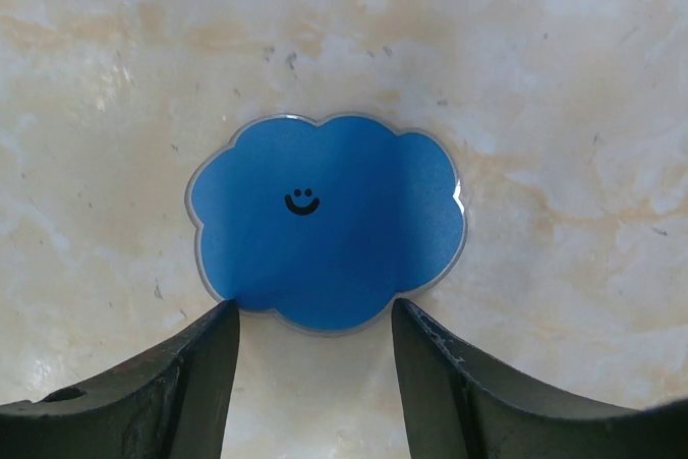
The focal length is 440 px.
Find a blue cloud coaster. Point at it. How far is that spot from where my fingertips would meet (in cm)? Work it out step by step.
Where the fingertips would meet: pixel (315, 308), depth: about 14.9 cm
Blue cloud coaster: pixel (328, 213), depth: about 14.2 cm
Ahead = object depth - fingertip depth = 14.2 - 14.9 = -0.7 cm
Right of the fingertips: about 0.4 cm
Down from the fingertips: about -3.1 cm
Total distance = sqrt(ahead^2 + right^2 + down^2) = sqrt((-0.7)^2 + 0.4^2 + (-3.1)^2) = 3.2 cm
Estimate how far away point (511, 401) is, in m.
0.07
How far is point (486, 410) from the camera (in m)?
0.07
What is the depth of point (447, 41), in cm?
12.7
